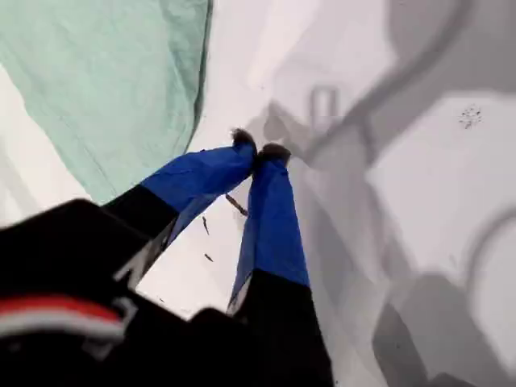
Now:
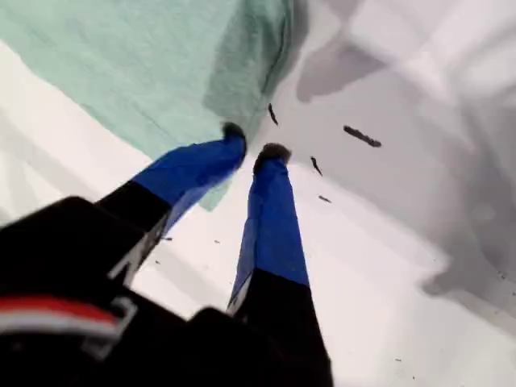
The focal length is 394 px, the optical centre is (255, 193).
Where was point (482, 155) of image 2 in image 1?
[321, 237]
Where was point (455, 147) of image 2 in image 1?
[304, 227]
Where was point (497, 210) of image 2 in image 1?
[330, 289]
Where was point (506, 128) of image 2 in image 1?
[337, 218]
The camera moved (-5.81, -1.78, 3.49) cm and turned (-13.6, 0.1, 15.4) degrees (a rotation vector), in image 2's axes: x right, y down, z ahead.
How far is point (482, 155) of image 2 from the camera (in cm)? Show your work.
In image 1: (321, 237)
Lens distortion: small
Corrected for the turn = (321, 237) rotated by (13.6, -0.1, -15.4) degrees = (318, 125)
Shift in x = 318 - 482 = -164 px
Pixels from centre = 318 - 255 = 63 px
Depth = (focal length × move right - pixels from centre × move ahead) / shift = (394 × (-5.81) - 63 × 3.49) / (-164) = (-2289.14 - 219.87) / (-164) = -2509.01 / (-164) = 15.3 cm
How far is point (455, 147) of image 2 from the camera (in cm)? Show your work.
In image 1: (304, 227)
Lens distortion: small
Corrected for the turn = (304, 227) rotated by (13.6, -0.1, -15.4) degrees = (299, 120)
Shift in x = 299 - 455 = -156 px
Pixels from centre = 299 - 255 = 44 px
Depth = (focal length × move right - pixels from centre × move ahead) / shift = (394 × (-5.81) - 44 × 3.49) / (-156) = (-2289.14 - 153.56) / (-156) = -2442.7 / (-156) = 15.7 cm
